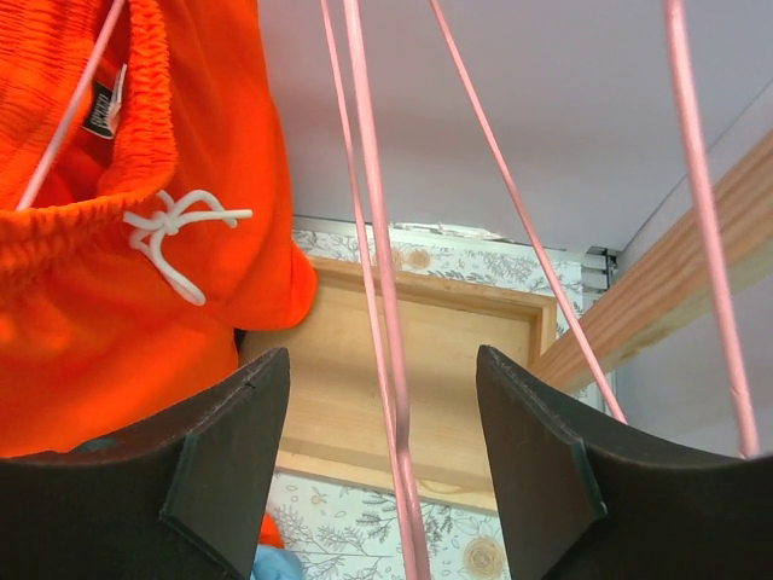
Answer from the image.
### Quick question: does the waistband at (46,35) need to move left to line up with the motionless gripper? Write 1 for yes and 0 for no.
0

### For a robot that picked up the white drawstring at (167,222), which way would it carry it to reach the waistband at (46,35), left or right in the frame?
left

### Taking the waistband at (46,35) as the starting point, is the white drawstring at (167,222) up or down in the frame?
down

